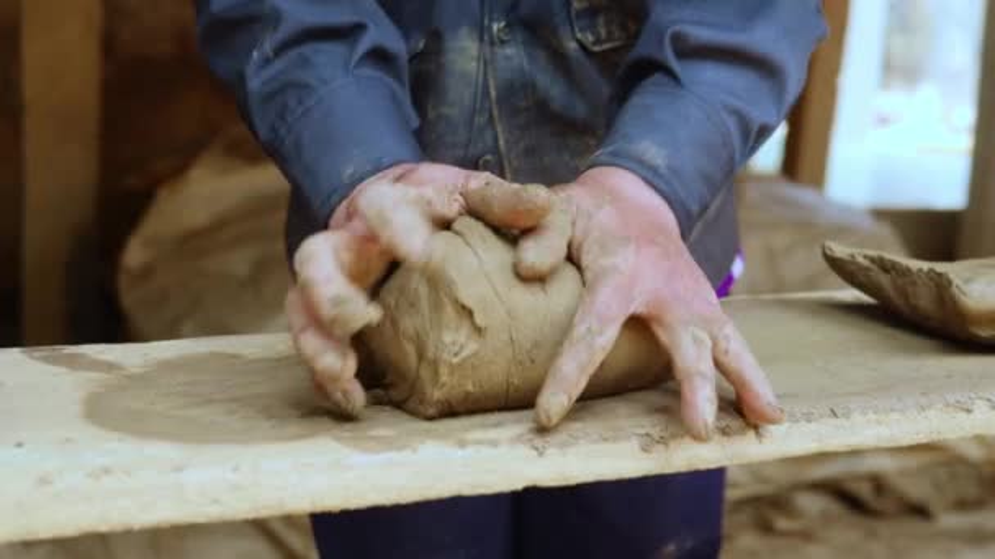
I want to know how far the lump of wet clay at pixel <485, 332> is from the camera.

I'd estimate 133 centimeters.

